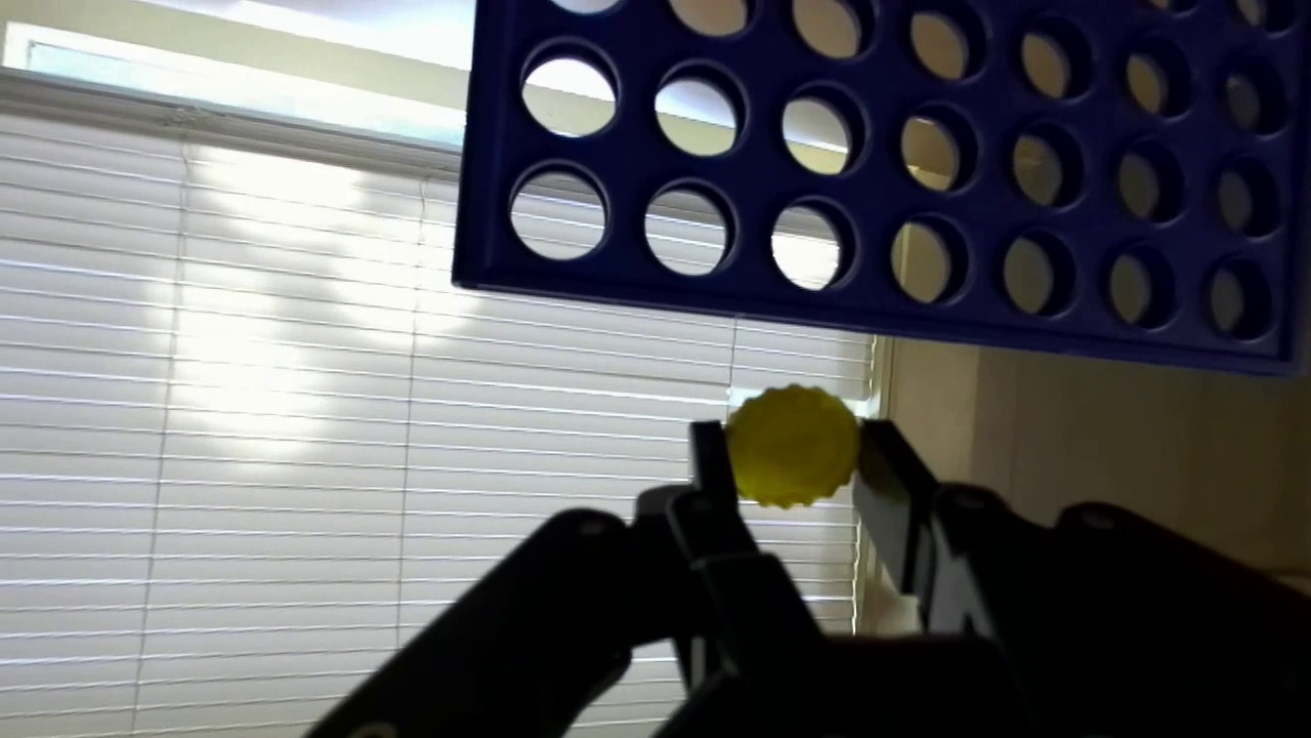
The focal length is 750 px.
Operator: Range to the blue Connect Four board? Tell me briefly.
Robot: Estimated at 9.3 inches.
